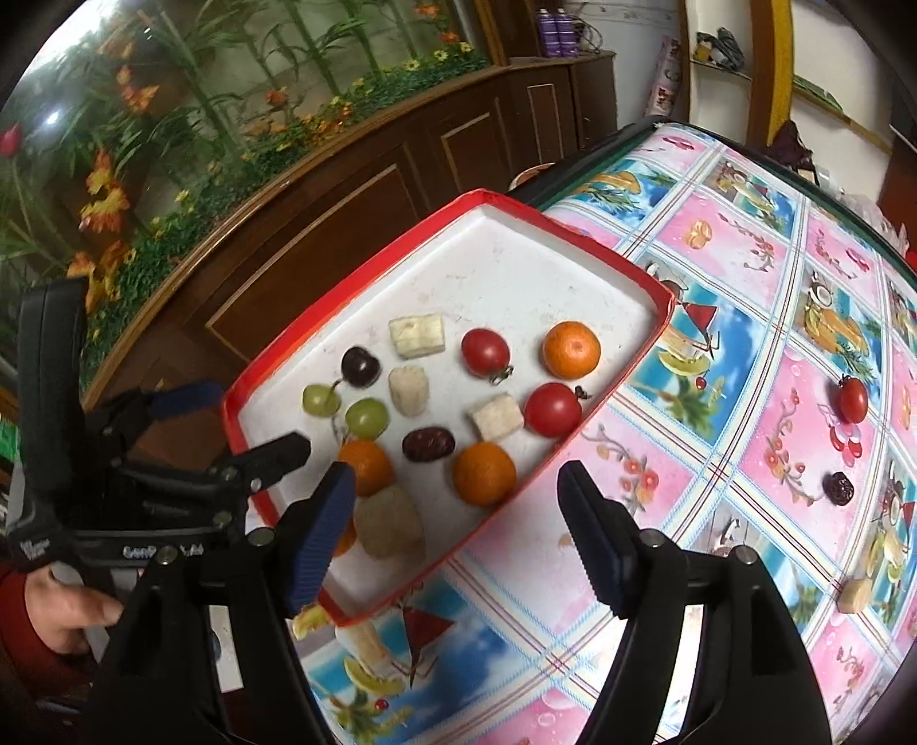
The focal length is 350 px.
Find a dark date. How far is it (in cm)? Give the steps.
Position in the image: (431, 443)
Edge pixels: (402, 451), (454, 438)
Size in the image = sqrt((454 - 402)^2 + (451 - 438)^2) = 54 px
True size: about 3.2 cm
Depth = focal length * true size / size in the image = 350 * 3.2 / 54 = 20.7 cm
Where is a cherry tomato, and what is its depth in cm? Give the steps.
Position in the image: (552, 412)
Edge pixels: (540, 434), (567, 387)
Size in the image = sqrt((567 - 540)^2 + (434 - 387)^2) = 54 px
True size: about 3.0 cm
Depth = focal length * true size / size in the image = 350 * 3.0 / 54 = 19.4 cm
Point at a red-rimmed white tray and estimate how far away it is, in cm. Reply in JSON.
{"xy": [488, 262], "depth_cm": 28.1}
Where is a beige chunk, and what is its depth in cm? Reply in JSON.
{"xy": [387, 521], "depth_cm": 17.2}
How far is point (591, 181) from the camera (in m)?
0.323
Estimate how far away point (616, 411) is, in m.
0.206
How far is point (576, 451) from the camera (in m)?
0.200
